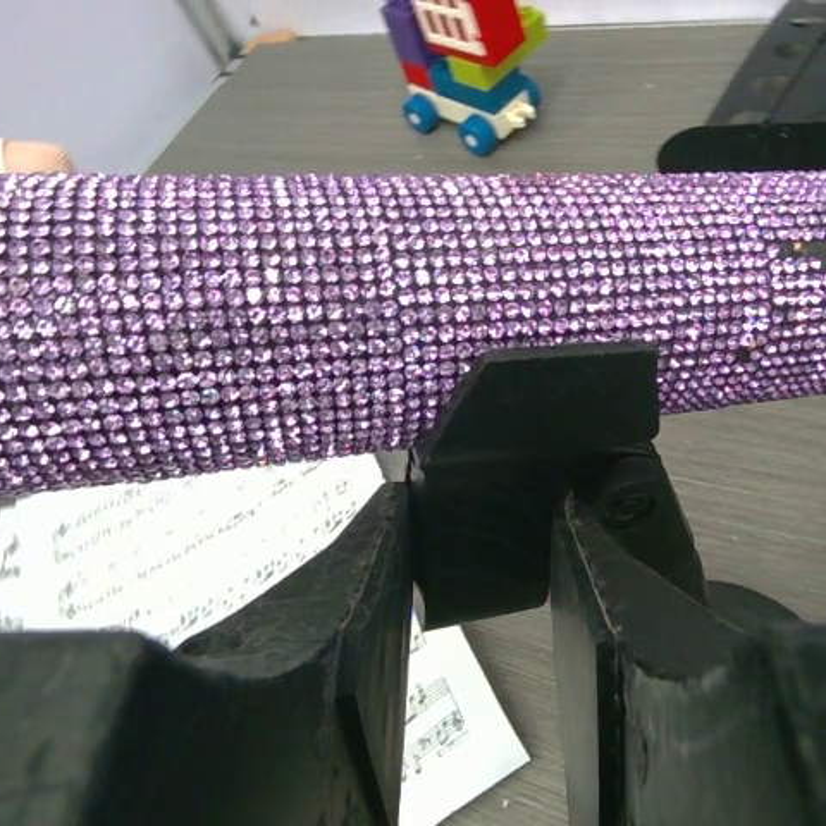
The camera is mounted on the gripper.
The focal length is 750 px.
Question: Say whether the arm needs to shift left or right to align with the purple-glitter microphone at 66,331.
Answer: Looks like left.

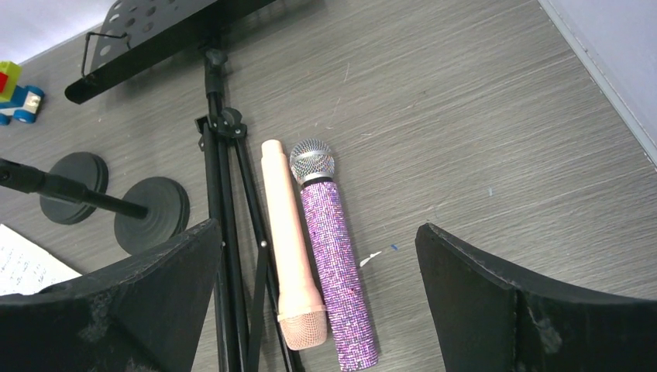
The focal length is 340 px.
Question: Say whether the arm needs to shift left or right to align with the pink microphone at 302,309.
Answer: Looks like left.

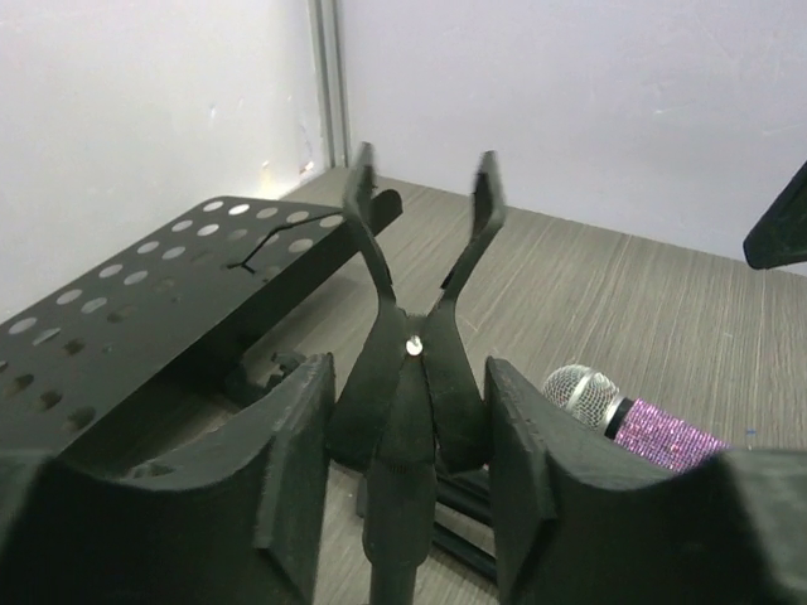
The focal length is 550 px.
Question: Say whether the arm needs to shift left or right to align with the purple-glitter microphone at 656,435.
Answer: Looks like right.

